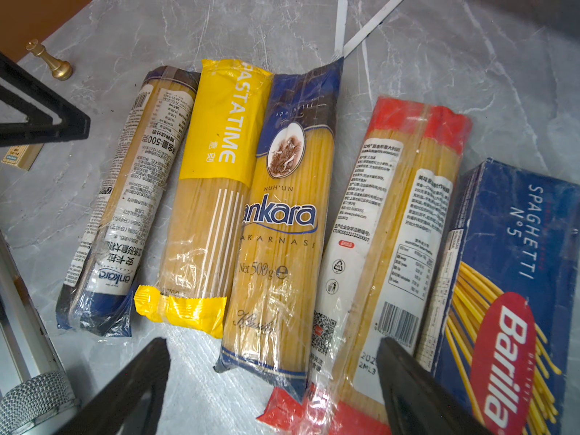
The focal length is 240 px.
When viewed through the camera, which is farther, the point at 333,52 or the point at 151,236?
the point at 333,52

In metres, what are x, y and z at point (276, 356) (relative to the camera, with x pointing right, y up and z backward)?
(-0.010, -0.088, -0.168)

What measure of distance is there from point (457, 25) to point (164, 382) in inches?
15.85

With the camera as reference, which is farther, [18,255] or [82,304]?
[18,255]

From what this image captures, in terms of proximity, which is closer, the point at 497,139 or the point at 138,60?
the point at 497,139

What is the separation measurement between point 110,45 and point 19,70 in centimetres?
30.9

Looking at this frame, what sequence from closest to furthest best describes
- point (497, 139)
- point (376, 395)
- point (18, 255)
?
point (376, 395)
point (497, 139)
point (18, 255)

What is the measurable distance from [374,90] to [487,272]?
0.195 m

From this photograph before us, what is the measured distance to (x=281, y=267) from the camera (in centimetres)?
18.8

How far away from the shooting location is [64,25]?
0.376 metres

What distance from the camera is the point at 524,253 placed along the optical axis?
0.174m

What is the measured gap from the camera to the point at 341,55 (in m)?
0.279

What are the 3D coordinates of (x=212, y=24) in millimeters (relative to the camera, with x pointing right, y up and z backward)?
(-111, 255, -332)

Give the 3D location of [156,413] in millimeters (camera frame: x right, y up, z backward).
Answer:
(-46, -63, -83)

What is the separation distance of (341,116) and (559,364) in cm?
23.8

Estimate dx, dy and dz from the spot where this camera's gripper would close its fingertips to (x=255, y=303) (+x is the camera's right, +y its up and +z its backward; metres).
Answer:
(-0.019, -0.012, -0.088)

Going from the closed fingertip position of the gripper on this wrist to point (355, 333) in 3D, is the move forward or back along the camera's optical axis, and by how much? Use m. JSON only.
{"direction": "forward", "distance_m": 0.079}

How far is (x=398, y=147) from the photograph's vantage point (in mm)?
213

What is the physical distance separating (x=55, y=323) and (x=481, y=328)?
0.366m

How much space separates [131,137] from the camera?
9.74 inches

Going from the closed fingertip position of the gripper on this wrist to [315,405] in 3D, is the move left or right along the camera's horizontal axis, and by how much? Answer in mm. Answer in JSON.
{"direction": "right", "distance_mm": 23}

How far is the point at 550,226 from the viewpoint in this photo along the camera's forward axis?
181 millimetres

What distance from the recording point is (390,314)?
0.177 m

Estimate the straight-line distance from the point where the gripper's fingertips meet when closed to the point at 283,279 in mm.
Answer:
89

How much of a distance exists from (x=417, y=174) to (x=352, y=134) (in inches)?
3.24

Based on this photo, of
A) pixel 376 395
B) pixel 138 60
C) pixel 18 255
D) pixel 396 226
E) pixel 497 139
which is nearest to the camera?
pixel 376 395

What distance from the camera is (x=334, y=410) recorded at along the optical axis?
0.164m
